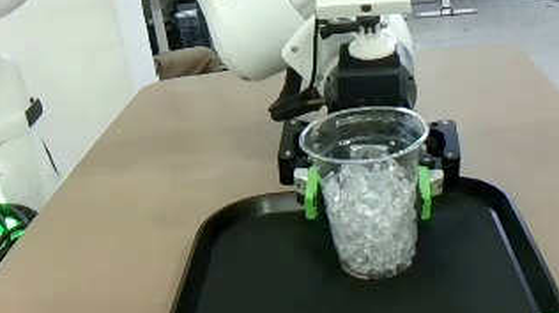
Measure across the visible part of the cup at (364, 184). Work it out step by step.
Physical span ~ 12.3 cm
Endpoints: (364, 108), (364, 278)
Span in pixels = 278 - 108 = 170 px
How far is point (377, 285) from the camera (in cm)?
43.3
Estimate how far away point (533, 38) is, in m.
3.991
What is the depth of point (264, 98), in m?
0.854
